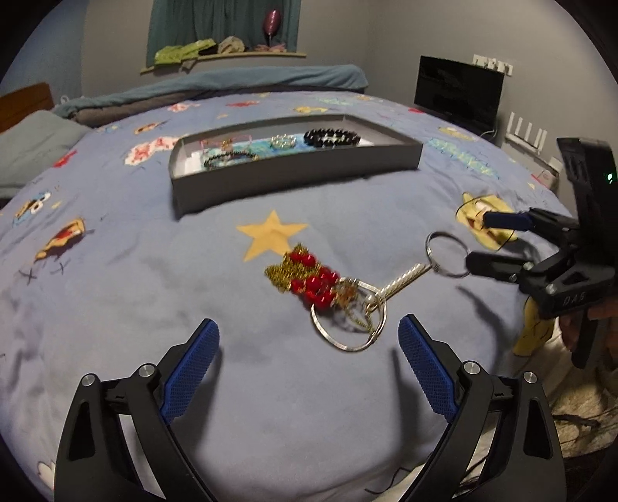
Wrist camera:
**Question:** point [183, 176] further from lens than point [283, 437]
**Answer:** Yes

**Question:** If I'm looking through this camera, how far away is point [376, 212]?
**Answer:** 0.201 m

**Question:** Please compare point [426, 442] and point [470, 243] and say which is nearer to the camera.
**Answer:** Point [426, 442]

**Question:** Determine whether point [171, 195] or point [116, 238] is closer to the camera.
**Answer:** Point [116, 238]

